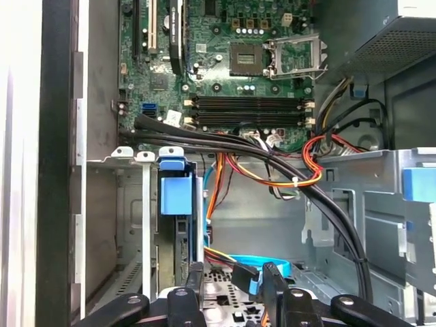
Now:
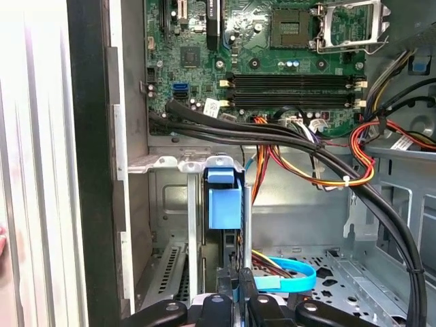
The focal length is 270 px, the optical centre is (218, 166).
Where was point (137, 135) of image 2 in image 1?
[105, 147]
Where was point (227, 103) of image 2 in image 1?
[191, 120]
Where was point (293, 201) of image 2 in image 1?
[256, 215]
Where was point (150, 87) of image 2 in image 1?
[121, 106]
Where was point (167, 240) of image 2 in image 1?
[132, 256]
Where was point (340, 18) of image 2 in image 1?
[288, 52]
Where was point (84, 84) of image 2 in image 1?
[51, 79]
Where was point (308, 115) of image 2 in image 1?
[265, 131]
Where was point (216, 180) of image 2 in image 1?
[167, 167]
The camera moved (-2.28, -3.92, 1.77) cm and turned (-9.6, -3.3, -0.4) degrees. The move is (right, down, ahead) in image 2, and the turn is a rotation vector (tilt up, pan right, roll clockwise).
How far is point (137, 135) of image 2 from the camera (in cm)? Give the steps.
Match in image 1: (105, 147)
Lens distortion: small
Without the rotation = (105, 147) rotated by (9.6, 3.3, 0.4) degrees = (121, 101)
Disparity in y = 101 - 135 = -34 px
Pixels from centre = 101 - 166 = -65 px
Depth = (focal length * move down - pixels from centre * move ahead) / disparity = (270 * (-3.92) - (-65) * 1.77) / (-34) = (-1058.4 - (-115.05)) / (-34) = -943.35 / (-34) = 27.7 cm
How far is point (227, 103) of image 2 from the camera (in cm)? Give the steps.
Match in image 1: (191, 120)
Lens distortion: small
Without the rotation = (191, 120) rotated by (9.6, 3.3, 0.4) degrees = (206, 72)
Disparity in y = 72 - 103 = -31 px
Pixels from centre = 72 - 166 = -94 px
Depth = (focal length * move down - pixels from centre * move ahead) / disparity = (270 * (-3.92) - (-94) * 1.77) / (-31) = (-1058.4 - (-166.38)) / (-31) = -892.02 / (-31) = 28.8 cm
